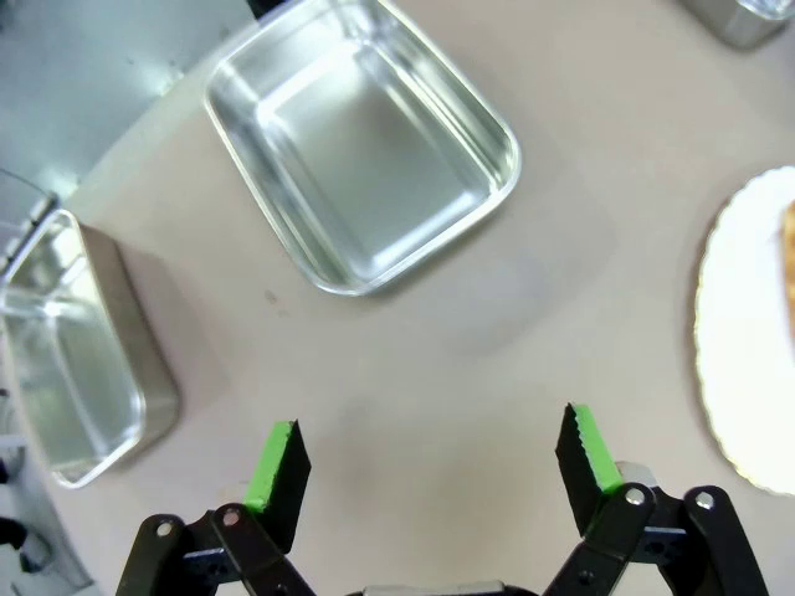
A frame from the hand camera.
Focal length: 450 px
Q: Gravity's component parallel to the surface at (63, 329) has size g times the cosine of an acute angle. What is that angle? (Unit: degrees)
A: 87°
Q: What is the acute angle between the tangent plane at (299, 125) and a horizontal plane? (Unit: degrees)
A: 3°
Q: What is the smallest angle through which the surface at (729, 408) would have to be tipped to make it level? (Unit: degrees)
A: 5°
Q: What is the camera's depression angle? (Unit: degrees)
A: 79°
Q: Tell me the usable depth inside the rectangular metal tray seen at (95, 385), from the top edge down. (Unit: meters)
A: 0.051 m
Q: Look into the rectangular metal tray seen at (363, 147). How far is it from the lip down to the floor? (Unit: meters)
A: 0.051 m
